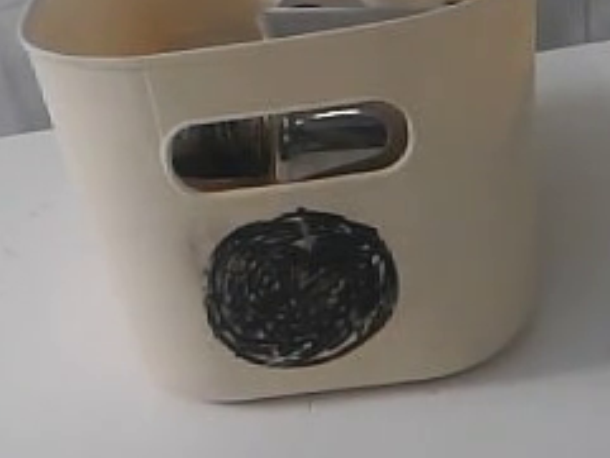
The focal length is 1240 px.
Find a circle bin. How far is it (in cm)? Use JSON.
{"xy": [267, 279], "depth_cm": 42.1}
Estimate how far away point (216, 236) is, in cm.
41.2
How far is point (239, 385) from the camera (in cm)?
45.4
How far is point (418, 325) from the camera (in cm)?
43.2
